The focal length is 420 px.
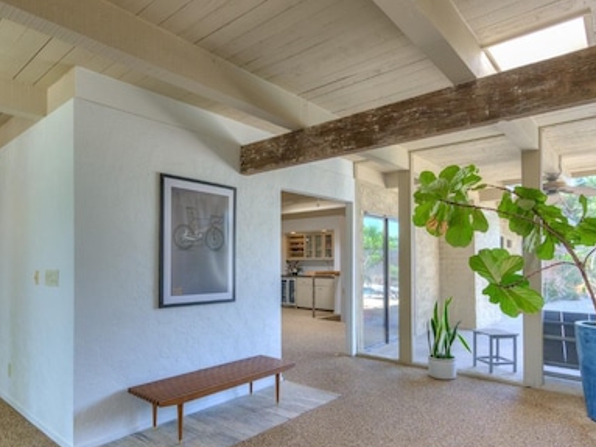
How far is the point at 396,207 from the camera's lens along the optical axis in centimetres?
638

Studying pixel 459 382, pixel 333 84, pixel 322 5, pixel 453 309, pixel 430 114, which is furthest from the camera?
pixel 453 309

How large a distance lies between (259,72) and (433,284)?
18.0ft

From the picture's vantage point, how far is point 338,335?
6.82m

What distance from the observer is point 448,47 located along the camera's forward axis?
216cm

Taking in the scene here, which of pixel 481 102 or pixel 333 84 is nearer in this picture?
pixel 481 102

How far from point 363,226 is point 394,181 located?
99cm

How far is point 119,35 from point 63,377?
220 centimetres

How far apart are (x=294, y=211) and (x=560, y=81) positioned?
25.1 ft

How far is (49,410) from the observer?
9.41 ft

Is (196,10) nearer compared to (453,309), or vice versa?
(196,10)

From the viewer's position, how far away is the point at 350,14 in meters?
2.27

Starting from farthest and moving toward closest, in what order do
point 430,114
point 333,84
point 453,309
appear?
point 453,309 → point 333,84 → point 430,114

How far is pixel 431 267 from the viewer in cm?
726

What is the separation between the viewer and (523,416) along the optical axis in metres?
3.31

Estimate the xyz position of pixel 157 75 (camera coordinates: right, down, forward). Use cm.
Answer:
(-81, -83, 242)

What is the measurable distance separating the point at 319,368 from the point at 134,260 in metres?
2.68

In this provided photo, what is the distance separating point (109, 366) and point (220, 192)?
1656 mm

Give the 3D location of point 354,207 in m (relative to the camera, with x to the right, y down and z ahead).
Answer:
(0.74, -0.19, 5.63)

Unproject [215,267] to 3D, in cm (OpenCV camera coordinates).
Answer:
(-72, 39, 358)

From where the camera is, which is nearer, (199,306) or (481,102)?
(481,102)

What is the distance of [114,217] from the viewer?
9.54 feet

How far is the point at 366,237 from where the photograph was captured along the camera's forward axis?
229 inches
